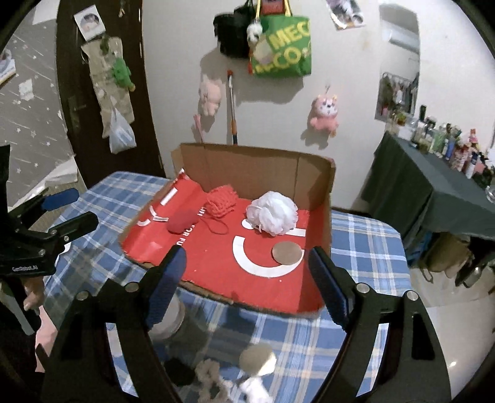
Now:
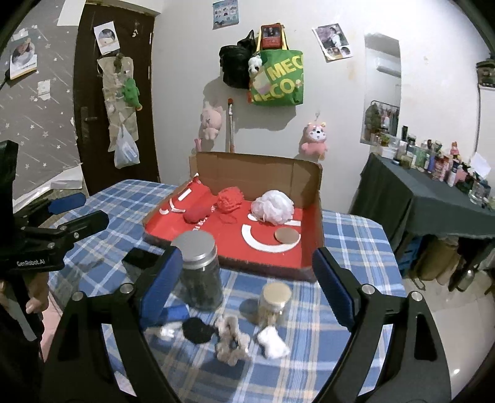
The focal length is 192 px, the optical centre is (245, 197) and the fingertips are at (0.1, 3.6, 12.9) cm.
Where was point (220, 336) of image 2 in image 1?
[200, 382]
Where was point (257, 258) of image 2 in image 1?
[248, 286]
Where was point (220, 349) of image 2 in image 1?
[201, 395]
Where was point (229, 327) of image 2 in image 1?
[209, 375]
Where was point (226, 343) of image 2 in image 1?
[207, 390]
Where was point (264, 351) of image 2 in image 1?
[246, 399]
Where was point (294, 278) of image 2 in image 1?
[290, 315]
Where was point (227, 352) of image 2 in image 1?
[208, 399]
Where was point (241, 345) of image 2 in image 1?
[223, 390]
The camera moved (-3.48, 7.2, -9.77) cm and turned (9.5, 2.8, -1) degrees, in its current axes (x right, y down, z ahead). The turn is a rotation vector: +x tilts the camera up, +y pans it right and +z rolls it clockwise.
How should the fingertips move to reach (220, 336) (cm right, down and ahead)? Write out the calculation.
Same point in image 1: (200, 382)
Lens distortion: too large to triangulate
Depth by eye ≈ 20.7 cm
Right of the camera ≈ -3.4 cm
Down from the camera ≈ 18.8 cm
Offset = (right, down, depth) - fingertips = (-3.4, 18.8, 20.7) - (0.1, 3.6, 12.9) = (-3.5, 15.2, 7.8) cm
Between the fingers? no
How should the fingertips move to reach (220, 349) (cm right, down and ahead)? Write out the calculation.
Same point in image 1: (201, 395)
Lens distortion: too large to triangulate
Depth by eye ≈ 18.5 cm
Right of the camera ≈ -3.2 cm
Down from the camera ≈ 19.3 cm
Offset = (right, down, depth) - fingertips = (-3.2, 19.3, 18.5) - (0.1, 3.6, 12.9) = (-3.3, 15.7, 5.6) cm
Between the fingers? no
